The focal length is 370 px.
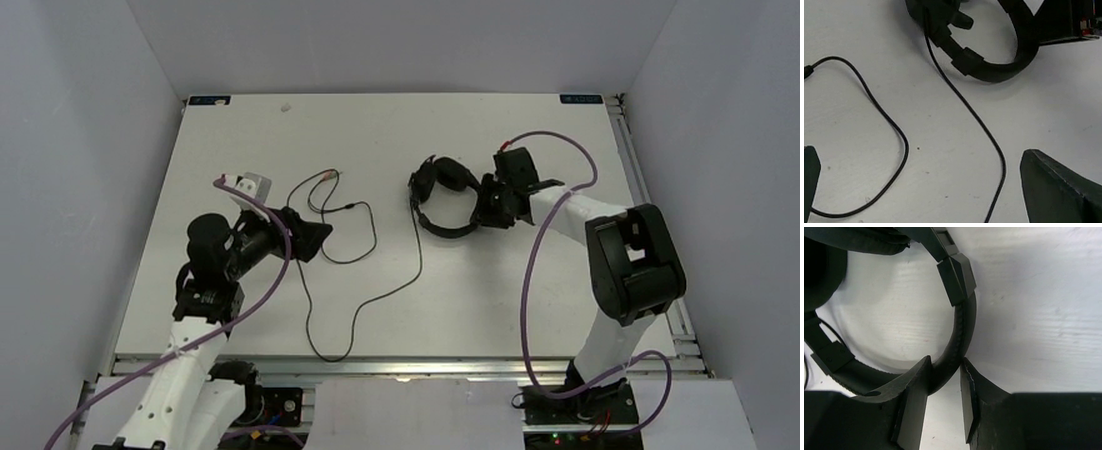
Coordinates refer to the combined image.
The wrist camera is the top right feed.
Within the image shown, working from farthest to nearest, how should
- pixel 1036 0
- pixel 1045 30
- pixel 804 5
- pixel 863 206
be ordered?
1. pixel 1036 0
2. pixel 1045 30
3. pixel 804 5
4. pixel 863 206

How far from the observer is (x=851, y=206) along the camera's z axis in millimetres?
320

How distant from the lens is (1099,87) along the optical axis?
0.547 meters

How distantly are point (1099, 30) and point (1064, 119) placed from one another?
0.119m

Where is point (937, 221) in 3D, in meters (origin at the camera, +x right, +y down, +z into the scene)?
(-0.014, 0.103, 0.347)

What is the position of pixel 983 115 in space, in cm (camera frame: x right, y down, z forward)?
(3.4, 0.5, 43.1)

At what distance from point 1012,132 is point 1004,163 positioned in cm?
4.4

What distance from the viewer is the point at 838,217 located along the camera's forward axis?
0.310m

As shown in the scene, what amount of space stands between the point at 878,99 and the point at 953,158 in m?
0.099

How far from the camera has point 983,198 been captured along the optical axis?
0.380 m

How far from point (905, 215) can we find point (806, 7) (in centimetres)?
24.5

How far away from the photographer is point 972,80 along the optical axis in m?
0.449

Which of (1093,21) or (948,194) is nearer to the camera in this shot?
(948,194)

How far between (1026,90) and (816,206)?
11.52 inches

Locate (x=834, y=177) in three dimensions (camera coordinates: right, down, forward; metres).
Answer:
(-0.106, 0.059, 0.325)

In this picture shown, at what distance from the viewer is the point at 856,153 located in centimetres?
34.4

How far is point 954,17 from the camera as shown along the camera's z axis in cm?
40.8

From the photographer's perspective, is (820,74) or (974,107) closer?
(820,74)

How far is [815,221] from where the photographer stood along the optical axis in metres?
0.301

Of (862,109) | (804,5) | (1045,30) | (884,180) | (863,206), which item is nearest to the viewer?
(863,206)

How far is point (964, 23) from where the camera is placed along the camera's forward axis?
418 millimetres

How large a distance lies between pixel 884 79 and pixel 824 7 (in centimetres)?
10.9
